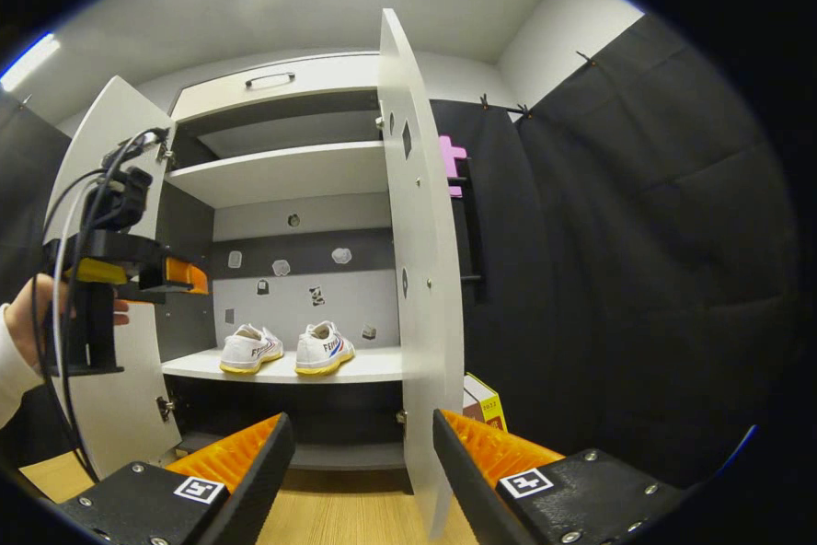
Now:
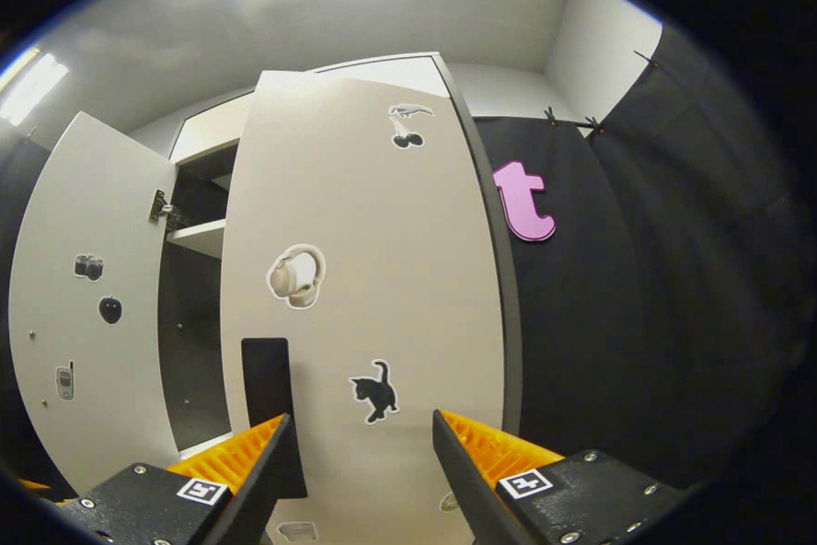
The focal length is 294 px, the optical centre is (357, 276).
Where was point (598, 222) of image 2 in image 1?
[513, 188]
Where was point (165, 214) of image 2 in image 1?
[166, 158]
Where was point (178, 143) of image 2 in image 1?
[176, 105]
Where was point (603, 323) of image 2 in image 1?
[514, 268]
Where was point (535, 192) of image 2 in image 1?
[458, 160]
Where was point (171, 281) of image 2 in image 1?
[165, 211]
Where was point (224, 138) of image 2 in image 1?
[218, 105]
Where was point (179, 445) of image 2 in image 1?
[160, 352]
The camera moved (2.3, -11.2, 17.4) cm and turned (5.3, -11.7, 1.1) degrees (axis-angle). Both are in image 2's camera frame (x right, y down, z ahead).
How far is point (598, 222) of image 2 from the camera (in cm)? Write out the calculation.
In image 1: (513, 188)
Lens distortion: too large to triangulate
Depth ≈ 65.4 cm
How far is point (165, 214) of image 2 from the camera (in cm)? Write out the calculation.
In image 1: (166, 158)
Lens distortion: too large to triangulate
Depth ≈ 42.4 cm
